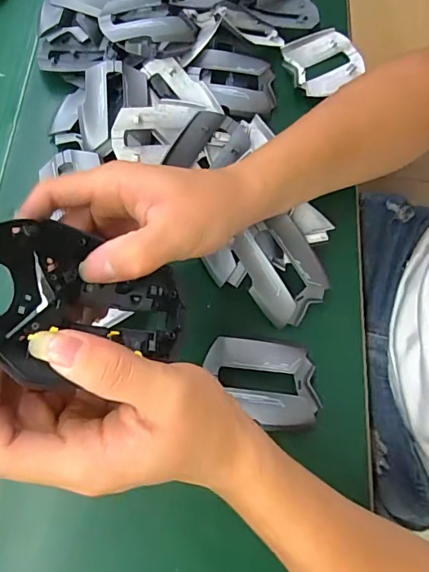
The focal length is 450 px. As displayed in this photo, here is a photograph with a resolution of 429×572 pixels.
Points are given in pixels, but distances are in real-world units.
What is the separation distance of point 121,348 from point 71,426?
0.142 feet

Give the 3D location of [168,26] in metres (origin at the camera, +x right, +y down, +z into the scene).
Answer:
(-0.039, -0.222, 0.352)

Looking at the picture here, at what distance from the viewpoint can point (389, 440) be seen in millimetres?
457

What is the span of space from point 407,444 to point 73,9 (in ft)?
1.607

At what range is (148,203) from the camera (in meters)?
0.239

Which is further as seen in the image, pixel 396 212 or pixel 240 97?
pixel 396 212

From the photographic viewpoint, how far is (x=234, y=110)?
37.8cm

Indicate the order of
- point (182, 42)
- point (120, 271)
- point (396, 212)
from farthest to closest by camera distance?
1. point (396, 212)
2. point (182, 42)
3. point (120, 271)

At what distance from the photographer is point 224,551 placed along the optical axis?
334 millimetres

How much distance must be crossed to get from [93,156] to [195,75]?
120 mm

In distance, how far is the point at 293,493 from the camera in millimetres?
248

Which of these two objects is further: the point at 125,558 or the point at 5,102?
the point at 5,102

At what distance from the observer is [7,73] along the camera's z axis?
0.376 m

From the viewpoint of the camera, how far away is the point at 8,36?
387 mm

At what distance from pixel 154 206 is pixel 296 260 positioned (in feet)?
0.479

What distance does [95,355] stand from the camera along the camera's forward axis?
0.633 feet

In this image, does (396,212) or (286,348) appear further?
(396,212)

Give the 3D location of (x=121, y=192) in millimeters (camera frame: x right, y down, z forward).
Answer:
(-52, -52, 237)

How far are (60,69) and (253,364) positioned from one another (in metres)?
0.290

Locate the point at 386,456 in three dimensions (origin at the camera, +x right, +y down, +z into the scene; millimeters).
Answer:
(146, 144, 457)

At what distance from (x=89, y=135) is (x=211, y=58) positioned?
130mm

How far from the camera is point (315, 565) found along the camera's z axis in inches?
10.35

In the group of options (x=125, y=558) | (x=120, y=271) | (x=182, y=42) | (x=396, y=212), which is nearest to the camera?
(x=120, y=271)
